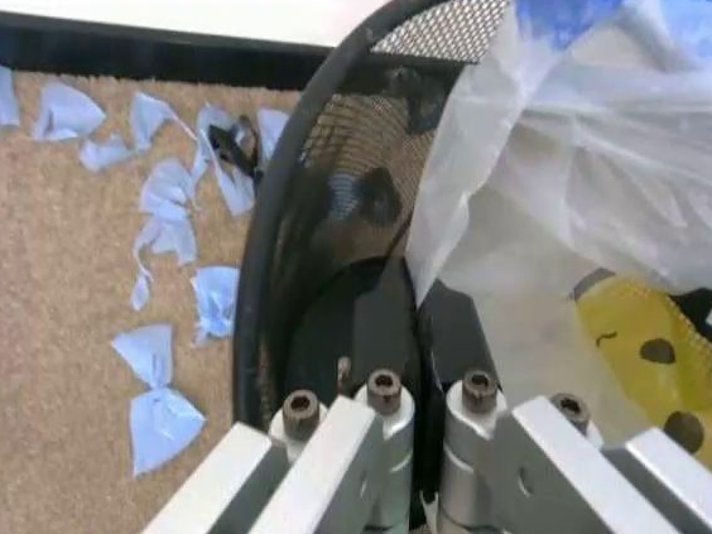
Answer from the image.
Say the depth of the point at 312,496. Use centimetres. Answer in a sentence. The camera is separated from the point at 312,496 by 6.4 centimeters.
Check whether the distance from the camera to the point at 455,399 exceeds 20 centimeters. Nope
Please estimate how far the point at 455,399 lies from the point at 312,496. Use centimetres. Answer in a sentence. The 3D distance between the point at 455,399 and the point at 312,496 comes to 3.9 centimeters.
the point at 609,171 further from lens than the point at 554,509 Yep
